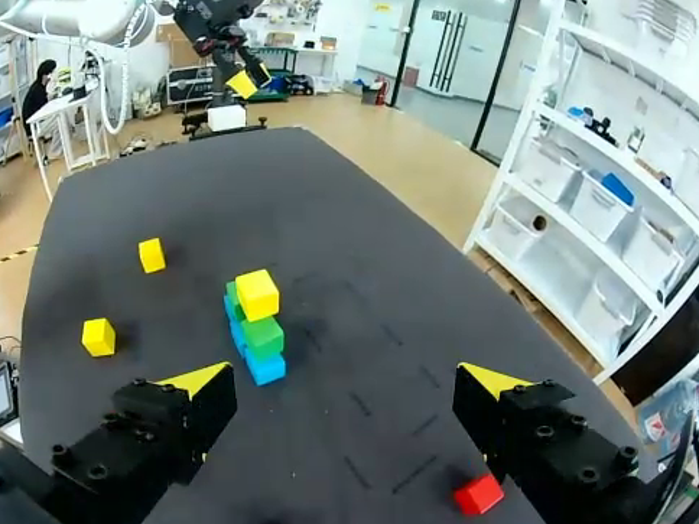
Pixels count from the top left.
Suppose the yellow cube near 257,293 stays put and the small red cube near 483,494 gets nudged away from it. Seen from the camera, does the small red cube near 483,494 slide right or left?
right
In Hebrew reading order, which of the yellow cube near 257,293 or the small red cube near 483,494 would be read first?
the small red cube
